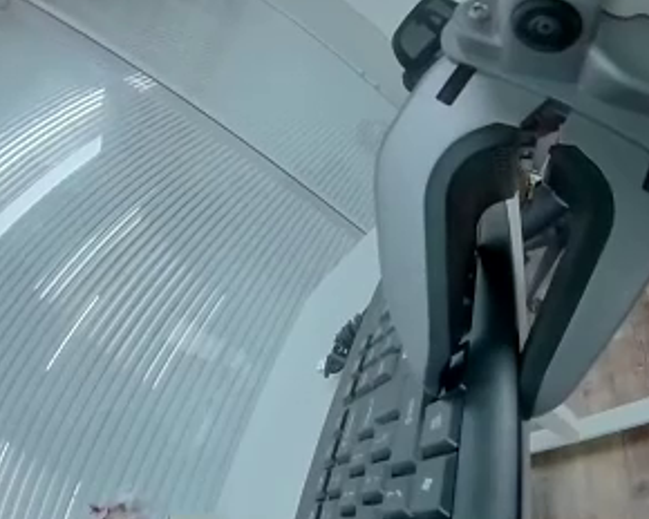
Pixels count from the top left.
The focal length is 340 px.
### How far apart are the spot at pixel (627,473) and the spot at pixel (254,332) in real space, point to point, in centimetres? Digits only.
93.6

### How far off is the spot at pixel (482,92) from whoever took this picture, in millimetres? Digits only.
115

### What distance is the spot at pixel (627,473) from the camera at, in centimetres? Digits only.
44.8

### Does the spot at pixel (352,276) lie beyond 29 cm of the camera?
Yes.

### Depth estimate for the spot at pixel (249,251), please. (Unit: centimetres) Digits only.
86.0

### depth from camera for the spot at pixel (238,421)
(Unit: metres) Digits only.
0.622

